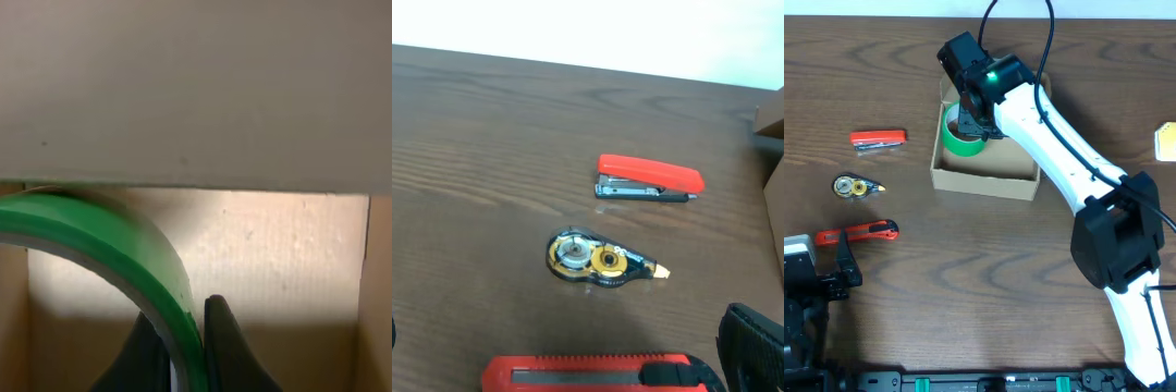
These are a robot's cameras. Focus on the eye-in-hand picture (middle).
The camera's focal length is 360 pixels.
**Shift needed to aim at the red utility knife located at <597, 374>, excluding any forward motion? Tell me briefly.**
The offset is 2.7 cm to the right and 12.0 cm down.

**Approach-axis distance from fingertips to the red utility knife located at <597, 374>, please. Tell me briefly.**
About 7.5 cm.

